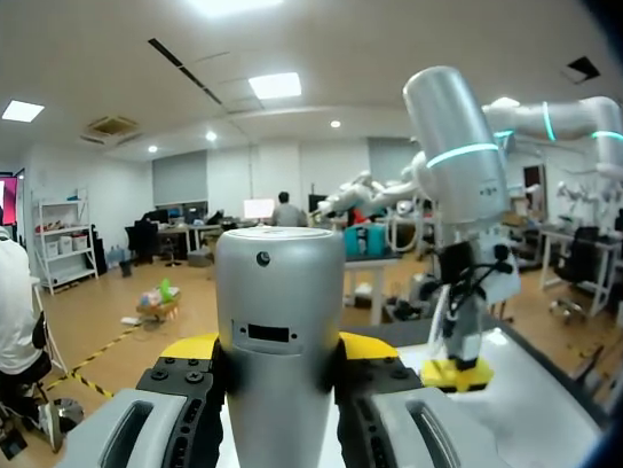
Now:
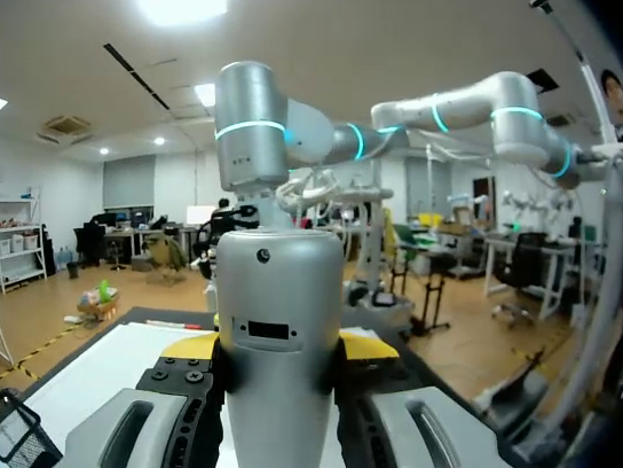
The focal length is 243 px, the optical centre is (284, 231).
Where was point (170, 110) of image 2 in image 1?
[222, 105]
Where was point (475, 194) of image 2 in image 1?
[527, 183]
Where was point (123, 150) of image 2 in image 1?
[173, 147]
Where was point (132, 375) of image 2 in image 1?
hidden
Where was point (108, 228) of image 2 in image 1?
[161, 225]
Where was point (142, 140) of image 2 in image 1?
[193, 136]
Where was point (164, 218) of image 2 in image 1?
[220, 213]
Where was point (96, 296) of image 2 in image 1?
[158, 297]
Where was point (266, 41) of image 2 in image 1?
[323, 30]
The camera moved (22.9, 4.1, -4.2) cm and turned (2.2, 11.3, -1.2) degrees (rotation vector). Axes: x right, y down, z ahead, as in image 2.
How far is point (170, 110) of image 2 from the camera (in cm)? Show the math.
In image 1: (222, 105)
Lens distortion: too large to triangulate
Depth: about 303.8 cm
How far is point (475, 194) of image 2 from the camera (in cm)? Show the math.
In image 1: (527, 183)
Lens distortion: too large to triangulate
Depth: about 405.5 cm
